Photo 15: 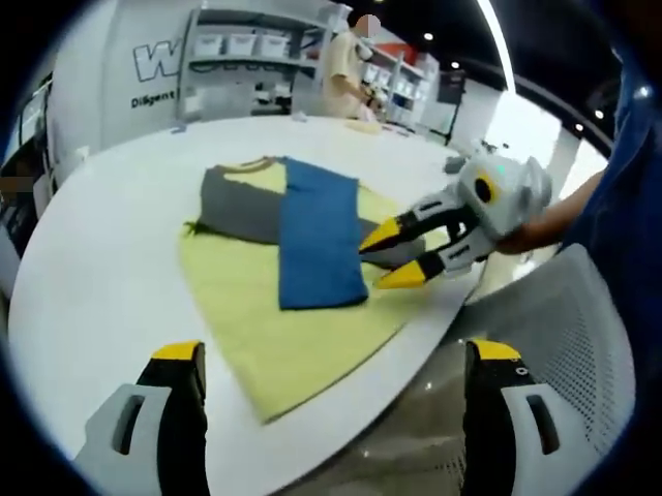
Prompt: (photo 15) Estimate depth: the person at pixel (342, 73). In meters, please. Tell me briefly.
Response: Close to 1.115 m.

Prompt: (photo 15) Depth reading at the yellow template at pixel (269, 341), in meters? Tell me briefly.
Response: It's about 0.170 m away.

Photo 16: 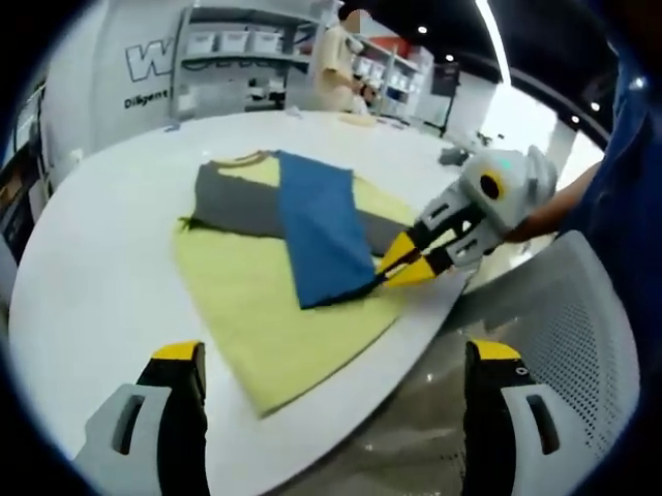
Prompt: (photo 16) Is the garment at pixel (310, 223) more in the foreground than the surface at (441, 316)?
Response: No

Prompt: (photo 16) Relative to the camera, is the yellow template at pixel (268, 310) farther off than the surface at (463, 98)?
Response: No

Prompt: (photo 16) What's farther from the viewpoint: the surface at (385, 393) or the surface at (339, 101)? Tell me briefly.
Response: The farther one is the surface at (339, 101).

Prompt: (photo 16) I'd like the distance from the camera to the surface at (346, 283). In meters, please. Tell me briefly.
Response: I'd say 0.225 m.

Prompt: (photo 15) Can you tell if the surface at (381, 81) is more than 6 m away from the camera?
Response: No

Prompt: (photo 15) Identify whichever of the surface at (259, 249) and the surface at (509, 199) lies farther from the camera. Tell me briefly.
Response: The surface at (259, 249) sits farther back.

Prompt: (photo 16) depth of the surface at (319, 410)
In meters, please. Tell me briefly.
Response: The depth is 0.130 m.

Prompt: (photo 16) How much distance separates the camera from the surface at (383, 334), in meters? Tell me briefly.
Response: The camera is 0.191 m from the surface at (383, 334).

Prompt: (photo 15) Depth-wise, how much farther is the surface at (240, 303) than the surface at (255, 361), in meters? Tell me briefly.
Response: The surface at (240, 303) is farther by 0.038 m.

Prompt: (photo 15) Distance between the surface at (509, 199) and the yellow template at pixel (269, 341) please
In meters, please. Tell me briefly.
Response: Looks like 0.236 m.

